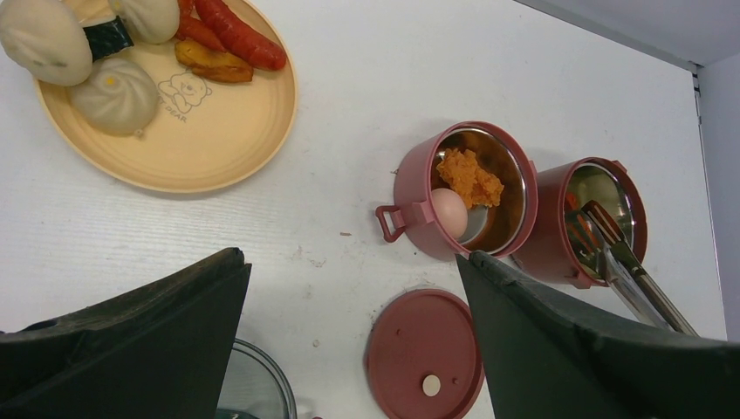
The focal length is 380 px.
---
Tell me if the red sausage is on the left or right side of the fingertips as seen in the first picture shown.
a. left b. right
a
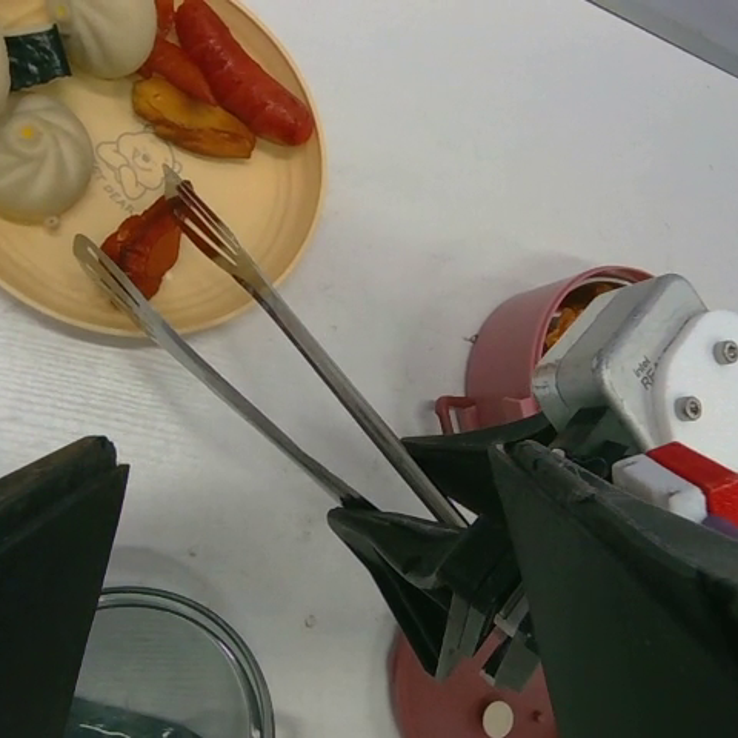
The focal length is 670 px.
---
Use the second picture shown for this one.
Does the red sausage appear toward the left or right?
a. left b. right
a
